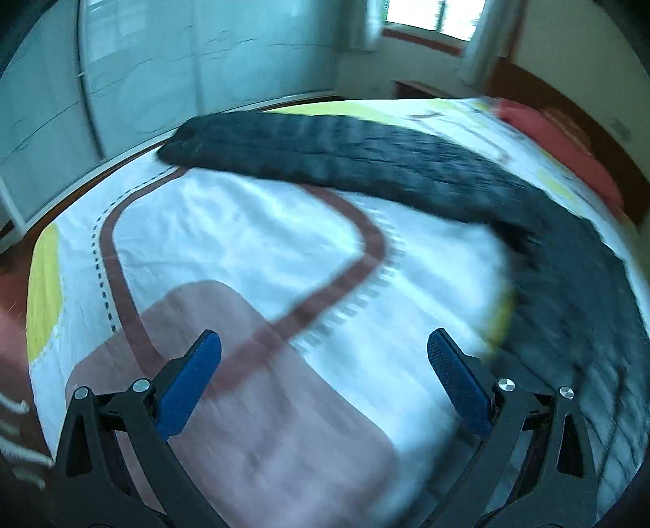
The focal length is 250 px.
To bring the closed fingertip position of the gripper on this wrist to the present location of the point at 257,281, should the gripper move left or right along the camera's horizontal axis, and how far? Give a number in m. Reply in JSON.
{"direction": "left", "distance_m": 0.046}

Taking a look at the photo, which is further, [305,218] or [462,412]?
[305,218]

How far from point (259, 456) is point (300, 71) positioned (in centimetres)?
221.6

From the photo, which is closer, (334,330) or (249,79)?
(334,330)

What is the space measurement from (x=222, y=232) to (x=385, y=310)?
0.136 meters

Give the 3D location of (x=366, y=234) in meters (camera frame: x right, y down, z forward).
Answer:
(0.033, -0.024, 0.198)

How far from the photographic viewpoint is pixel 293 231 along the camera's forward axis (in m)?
0.192

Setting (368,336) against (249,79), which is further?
(249,79)

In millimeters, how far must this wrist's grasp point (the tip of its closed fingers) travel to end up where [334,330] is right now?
22

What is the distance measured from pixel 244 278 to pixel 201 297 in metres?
0.033

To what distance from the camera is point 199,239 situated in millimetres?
178

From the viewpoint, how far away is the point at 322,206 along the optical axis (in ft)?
0.697

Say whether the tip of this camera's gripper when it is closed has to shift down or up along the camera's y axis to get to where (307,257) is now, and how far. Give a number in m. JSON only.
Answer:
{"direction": "up", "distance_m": 0.040}

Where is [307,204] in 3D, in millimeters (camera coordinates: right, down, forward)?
(-16, -52, 212)

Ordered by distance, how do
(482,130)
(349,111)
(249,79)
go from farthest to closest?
(249,79) > (482,130) > (349,111)

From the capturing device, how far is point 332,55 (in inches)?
63.35

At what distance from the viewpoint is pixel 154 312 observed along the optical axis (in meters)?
0.139

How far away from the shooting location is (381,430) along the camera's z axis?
0.116 metres

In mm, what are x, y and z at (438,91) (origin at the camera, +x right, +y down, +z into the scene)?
(765, -1174, 1268)

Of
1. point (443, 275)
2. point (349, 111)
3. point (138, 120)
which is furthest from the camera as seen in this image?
point (138, 120)

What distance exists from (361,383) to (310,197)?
6.24 inches

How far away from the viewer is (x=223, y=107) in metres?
1.383

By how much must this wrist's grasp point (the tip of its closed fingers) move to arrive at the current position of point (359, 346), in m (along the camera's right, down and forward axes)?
(0.021, 0.015, 0.016)

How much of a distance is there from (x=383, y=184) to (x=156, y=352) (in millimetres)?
232

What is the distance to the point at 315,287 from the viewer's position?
6.55 inches

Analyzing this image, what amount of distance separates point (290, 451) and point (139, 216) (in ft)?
0.753

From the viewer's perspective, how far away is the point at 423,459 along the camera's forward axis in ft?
0.341
